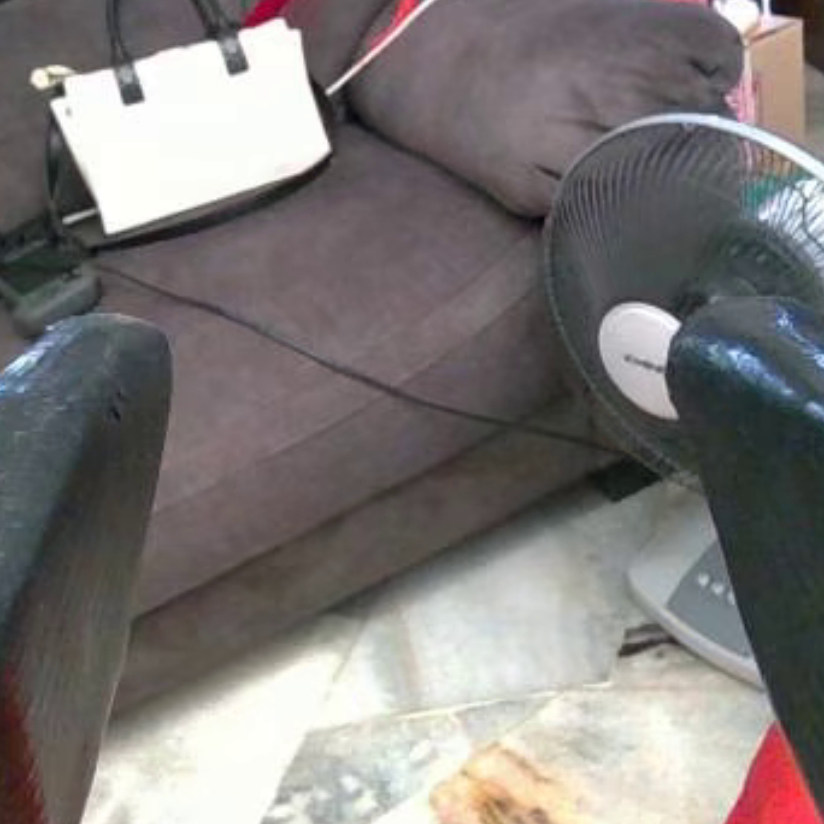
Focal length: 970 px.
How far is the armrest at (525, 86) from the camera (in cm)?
102.2
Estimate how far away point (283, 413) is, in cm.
90.1
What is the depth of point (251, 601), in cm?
100.4
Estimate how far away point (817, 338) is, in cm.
8.6
